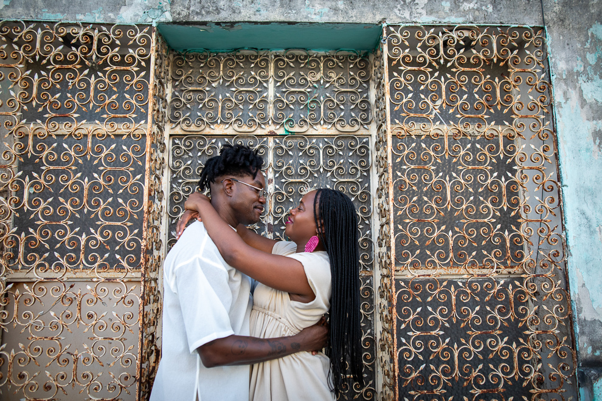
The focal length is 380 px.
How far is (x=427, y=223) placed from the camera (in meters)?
3.51

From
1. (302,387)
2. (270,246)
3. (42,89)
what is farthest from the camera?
(42,89)

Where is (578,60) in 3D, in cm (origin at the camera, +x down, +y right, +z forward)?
(-122, 242, 329)

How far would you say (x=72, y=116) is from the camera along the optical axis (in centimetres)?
323

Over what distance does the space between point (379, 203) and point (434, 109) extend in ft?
3.08

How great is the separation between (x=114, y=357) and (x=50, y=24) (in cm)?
290

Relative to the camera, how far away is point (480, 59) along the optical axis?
3.59m

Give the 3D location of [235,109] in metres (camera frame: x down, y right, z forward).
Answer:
(-0.88, -0.63, 3.64)

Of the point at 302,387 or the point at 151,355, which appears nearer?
the point at 302,387

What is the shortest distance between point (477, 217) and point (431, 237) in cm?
72

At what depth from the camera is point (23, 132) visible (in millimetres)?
3406

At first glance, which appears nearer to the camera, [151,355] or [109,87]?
[151,355]

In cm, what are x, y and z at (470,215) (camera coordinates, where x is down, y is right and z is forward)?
(14, 163, 362)

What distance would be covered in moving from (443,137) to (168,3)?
111 inches

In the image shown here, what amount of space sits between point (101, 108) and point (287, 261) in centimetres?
253

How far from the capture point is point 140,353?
2.86 meters

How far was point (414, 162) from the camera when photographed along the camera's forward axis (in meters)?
3.70

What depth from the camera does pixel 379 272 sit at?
11.0 ft

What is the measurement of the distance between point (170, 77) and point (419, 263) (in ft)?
9.41

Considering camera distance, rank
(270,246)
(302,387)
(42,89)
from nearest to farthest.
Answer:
(302,387), (270,246), (42,89)

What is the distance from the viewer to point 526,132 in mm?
3721

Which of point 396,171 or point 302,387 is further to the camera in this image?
point 396,171

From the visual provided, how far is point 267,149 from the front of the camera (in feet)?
11.7
